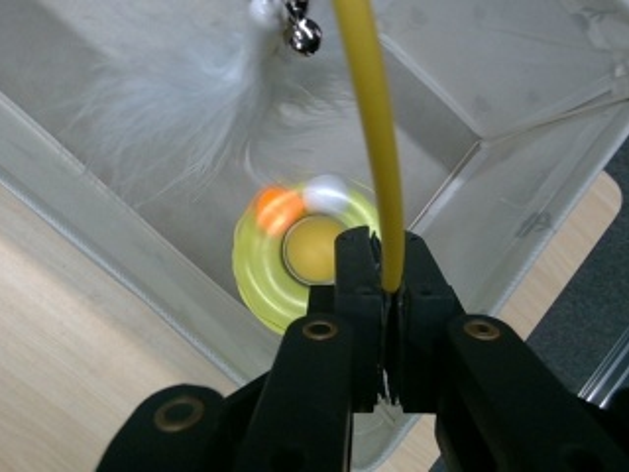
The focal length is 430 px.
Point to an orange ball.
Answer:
(278, 209)

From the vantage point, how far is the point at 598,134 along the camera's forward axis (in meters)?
0.23

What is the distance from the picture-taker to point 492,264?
0.23 meters

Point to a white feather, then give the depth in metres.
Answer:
[187, 109], 0.382 metres

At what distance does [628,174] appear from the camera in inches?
44.74

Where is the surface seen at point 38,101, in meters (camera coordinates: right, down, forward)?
(-0.234, -0.115, 0.373)

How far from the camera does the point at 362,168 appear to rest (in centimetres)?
39.3

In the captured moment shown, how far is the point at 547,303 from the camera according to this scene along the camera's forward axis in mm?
407

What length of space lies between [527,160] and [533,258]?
119 millimetres

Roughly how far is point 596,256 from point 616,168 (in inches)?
9.97

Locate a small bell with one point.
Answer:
[303,36]

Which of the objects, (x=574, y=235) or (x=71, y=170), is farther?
(x=574, y=235)

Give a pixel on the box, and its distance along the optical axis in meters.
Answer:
(514, 59), 0.307 meters

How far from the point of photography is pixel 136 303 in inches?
14.80

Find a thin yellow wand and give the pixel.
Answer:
[368, 128]

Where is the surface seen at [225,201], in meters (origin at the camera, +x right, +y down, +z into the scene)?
(-0.079, -0.031, 0.383)

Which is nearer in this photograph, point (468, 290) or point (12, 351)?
point (468, 290)

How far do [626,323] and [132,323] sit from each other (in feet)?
4.21

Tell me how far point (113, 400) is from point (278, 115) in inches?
11.26

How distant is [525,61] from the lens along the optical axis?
299 mm

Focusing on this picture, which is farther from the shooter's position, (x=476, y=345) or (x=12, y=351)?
(x=12, y=351)

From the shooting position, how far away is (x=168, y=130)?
38.0cm

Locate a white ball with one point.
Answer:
[329,193]
